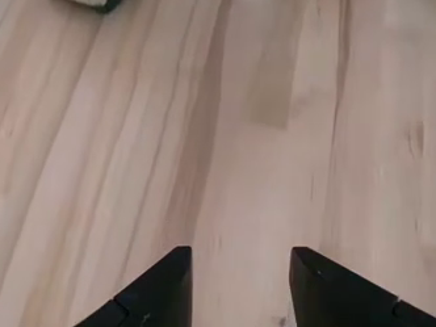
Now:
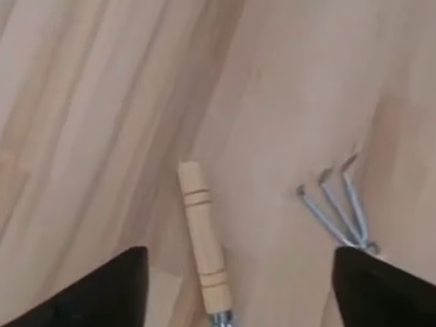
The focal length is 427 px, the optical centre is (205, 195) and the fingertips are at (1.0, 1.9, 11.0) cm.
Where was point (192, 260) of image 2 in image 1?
out of view
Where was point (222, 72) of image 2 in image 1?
[194, 242]
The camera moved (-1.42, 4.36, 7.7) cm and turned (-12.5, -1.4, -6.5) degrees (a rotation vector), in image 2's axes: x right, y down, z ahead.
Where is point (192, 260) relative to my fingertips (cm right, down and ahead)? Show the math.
In image 1: out of view, so can't triangulate
Estimated depth ≈ 26.8 cm
Right of the camera = (x - centre x) · depth / focal length = (192 - 205) · 26.8 / 427 = -0.8 cm
Down from the camera = (y - centre y) · depth / focal length = (260 - 195) · 26.8 / 427 = 4.1 cm
From the fingertips = (right, down, depth) - fingertips = (-0.8, 4.1, 26.8) - (1.0, 1.9, 11.0) = (-1.8, 2.2, 15.8) cm
Would closing now pinch that exact spot? no
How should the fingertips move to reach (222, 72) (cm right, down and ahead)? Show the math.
In image 1: (194, 242)
Lens distortion: small
With the camera's turn undone = (194, 242) rotated by (12.5, 1.4, 6.5) degrees = (205, 148)
Shift in y = 148 - 72 = 76 px
Pixels from centre = 148 - 195 = -47 px
Depth = (focal length · move down - pixels from centre · move ahead) / shift = (427 · 4.36 - (-47) · 7.7) / 76 = (1861.72 - (-361.9)) / 76 = 2223.62 / 76 = 29.3 cm
Right of the camera = (x - centre x) · depth / focal length = (222 - 205) · 29.3 / 427 = 1.2 cm
Down from the camera = (y - centre y) · depth / focal length = (72 - 195) · 29.3 / 427 = -8.4 cm
From the fingertips = (right, down, depth) - fingertips = (1.2, -8.4, 29.3) - (1.0, 1.9, 11.0) = (0.2, -10.3, 18.3) cm
Would closing now pinch that exact spot? no
